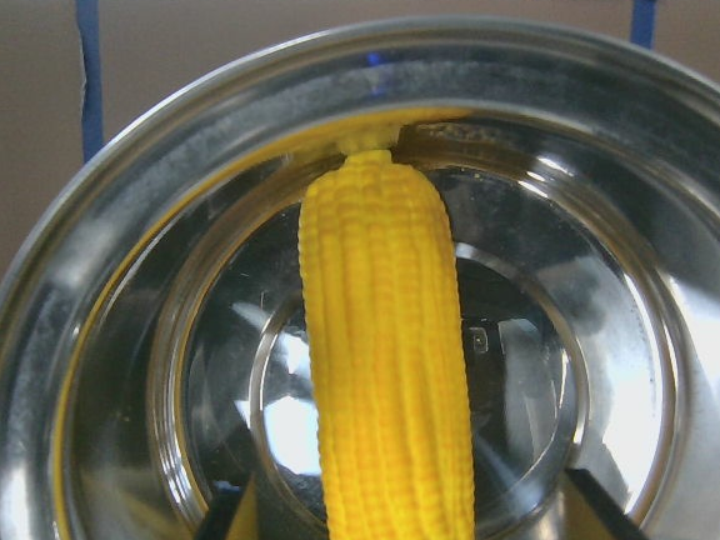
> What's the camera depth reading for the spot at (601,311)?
Approximately 0.221 meters.
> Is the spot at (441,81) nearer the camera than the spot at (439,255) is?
Yep.
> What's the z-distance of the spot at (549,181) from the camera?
Approximately 0.197 meters.
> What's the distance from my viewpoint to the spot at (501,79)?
Approximately 0.144 meters.
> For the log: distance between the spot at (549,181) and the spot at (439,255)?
Approximately 0.048 meters.
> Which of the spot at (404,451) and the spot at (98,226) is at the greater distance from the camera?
The spot at (404,451).
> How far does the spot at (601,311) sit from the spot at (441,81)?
Approximately 0.122 meters.
